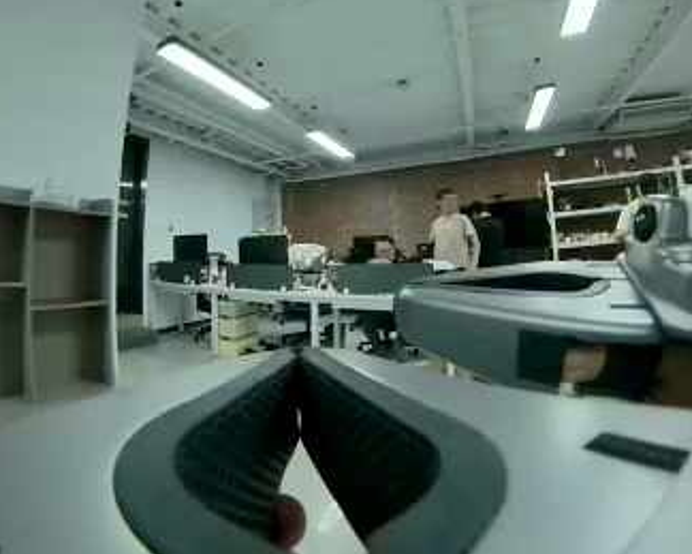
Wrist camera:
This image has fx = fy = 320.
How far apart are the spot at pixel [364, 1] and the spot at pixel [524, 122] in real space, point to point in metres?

3.48 m

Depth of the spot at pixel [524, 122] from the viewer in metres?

4.18 m

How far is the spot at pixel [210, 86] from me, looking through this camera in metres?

2.67 m

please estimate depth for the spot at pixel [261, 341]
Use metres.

3.78 m

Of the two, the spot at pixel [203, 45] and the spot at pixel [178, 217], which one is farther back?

The spot at pixel [178, 217]

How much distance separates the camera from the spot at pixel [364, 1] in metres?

1.77 m

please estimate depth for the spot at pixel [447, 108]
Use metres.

3.75 m

